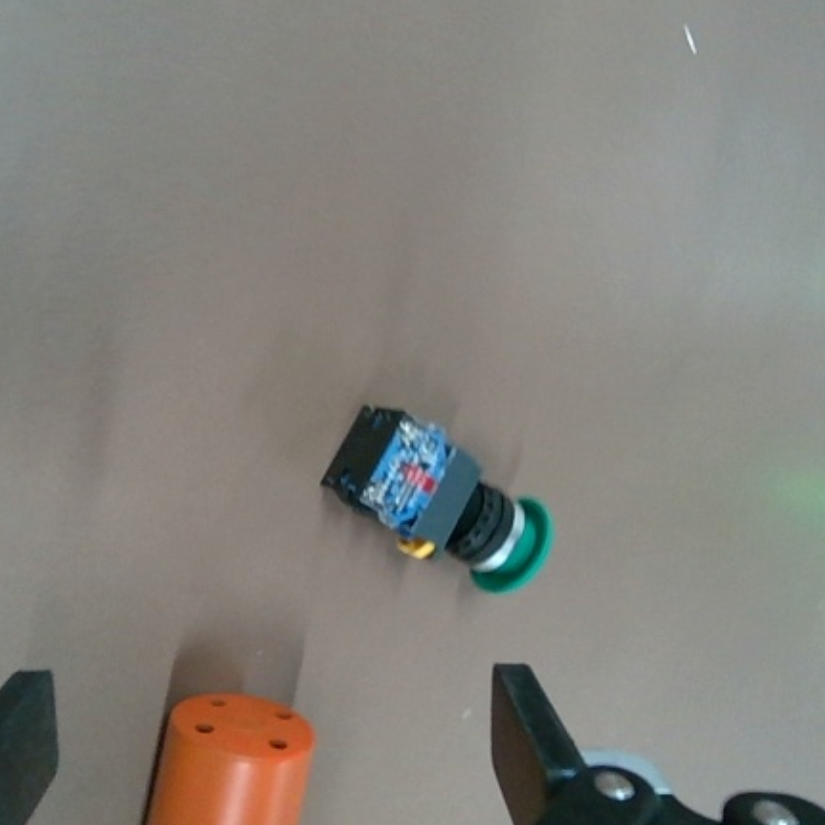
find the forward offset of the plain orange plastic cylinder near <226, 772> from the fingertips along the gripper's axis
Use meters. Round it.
0.04
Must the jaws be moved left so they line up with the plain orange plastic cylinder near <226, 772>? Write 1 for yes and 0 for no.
1
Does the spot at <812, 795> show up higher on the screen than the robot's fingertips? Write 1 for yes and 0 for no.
0
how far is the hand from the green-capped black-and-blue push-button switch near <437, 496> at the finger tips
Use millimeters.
99
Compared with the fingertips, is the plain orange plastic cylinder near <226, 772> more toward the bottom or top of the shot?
bottom
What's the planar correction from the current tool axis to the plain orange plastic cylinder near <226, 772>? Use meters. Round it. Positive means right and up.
[-0.02, -0.05]
